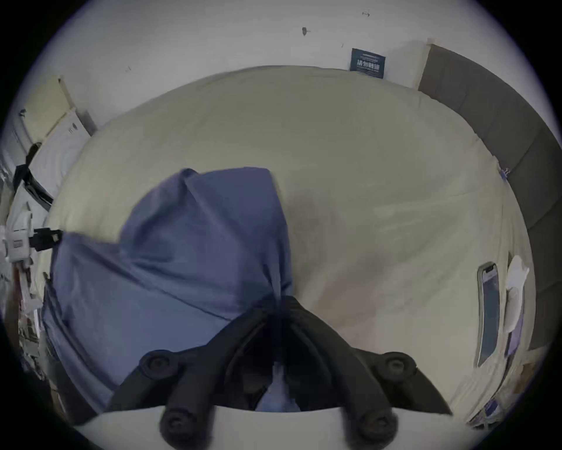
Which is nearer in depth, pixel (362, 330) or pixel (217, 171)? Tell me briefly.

Depth-wise, of pixel (362, 330) and pixel (217, 171), the nearer is pixel (362, 330).

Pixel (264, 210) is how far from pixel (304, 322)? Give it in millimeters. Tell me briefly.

Taking depth into account, pixel (304, 322) and pixel (264, 210) are 104 mm apart.

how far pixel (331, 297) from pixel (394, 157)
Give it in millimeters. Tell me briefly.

The direct distance between pixel (331, 297) and pixel (394, 157) works out to 192 mm.

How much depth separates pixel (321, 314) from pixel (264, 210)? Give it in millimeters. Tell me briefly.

Along the optical axis, pixel (264, 210) is offset behind pixel (321, 314) by 40 mm.

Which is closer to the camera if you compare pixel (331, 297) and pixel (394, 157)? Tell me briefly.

The nearer to the camera, of pixel (331, 297) and pixel (394, 157), is pixel (331, 297).

